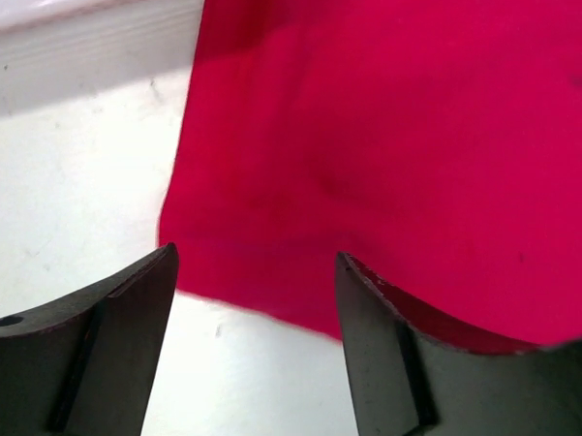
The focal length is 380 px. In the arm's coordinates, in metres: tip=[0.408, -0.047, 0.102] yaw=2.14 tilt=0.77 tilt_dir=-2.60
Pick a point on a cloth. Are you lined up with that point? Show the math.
Cloth: at (389, 120)
Going straight down, the gripper lands at: (257, 223)
Error right in the picture ≈ 0.080 m
Error up in the picture ≈ 0.064 m
Picture right, in the arm's axes = (cos(yaw), sin(yaw)) = (cos(2.14), sin(2.14)) = (-0.539, 0.842)
Picture up, in the arm's axes = (-sin(yaw), cos(yaw)) = (-0.842, -0.539)
Move = error right × picture right + error up × picture up = 0.080 × (-0.539, 0.842) + 0.064 × (-0.842, -0.539) = (-0.097, 0.033) m
New position = tip + move = (0.408, -0.047) + (-0.097, 0.033) = (0.311, -0.014) m
Distance to move = √((-0.097)² + 0.033²) = 0.102 m
Lined up (within 0.02 m)? 0.102 ≥ 0.02, so no
